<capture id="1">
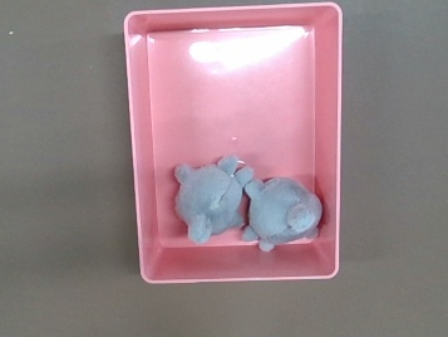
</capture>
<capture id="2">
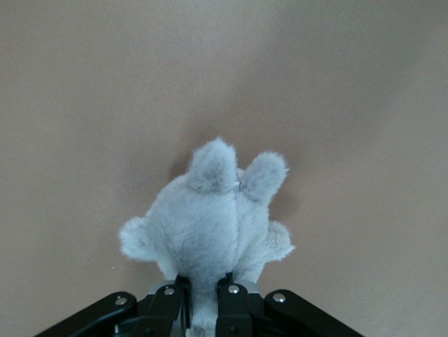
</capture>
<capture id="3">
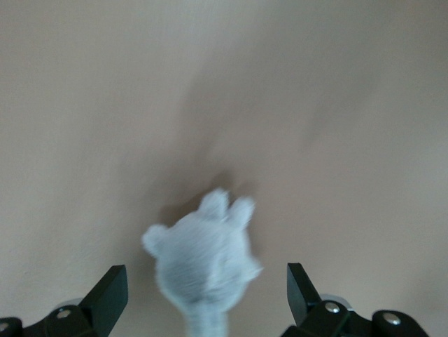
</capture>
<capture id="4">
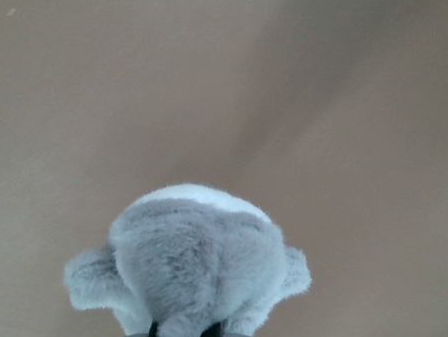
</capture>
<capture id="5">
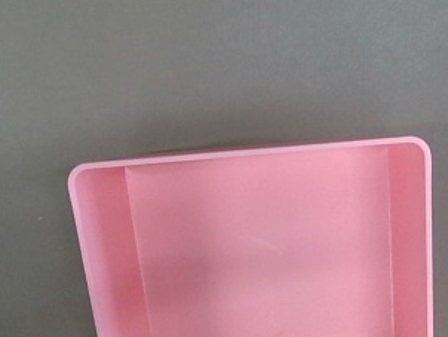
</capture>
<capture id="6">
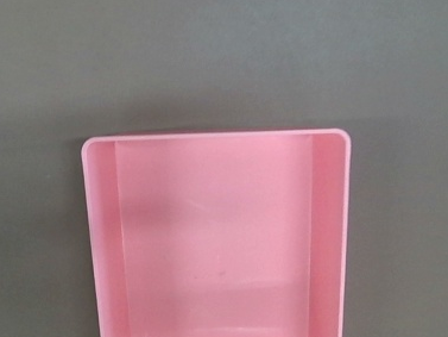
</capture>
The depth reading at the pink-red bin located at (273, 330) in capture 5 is 50.3 centimeters.
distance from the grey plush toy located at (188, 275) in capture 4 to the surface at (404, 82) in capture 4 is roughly 29.6 centimeters
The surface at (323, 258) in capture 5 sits 48.8 centimeters from the camera.
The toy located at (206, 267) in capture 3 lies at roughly 20.3 centimeters from the camera.
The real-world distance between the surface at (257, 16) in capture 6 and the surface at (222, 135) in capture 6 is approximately 14.6 centimeters.
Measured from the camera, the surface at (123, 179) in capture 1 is 66.9 centimeters away.
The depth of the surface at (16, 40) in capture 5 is 48.3 centimeters.
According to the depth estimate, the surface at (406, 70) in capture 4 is 34.1 centimeters from the camera.
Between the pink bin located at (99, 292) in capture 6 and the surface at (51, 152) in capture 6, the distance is 16.7 centimeters.
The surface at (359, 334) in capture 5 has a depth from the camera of 49.6 centimeters.
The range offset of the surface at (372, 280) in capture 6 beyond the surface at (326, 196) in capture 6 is 7.5 centimeters.
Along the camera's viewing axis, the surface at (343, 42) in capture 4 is 32.9 centimeters out.
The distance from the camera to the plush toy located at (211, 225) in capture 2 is 12.3 centimeters.
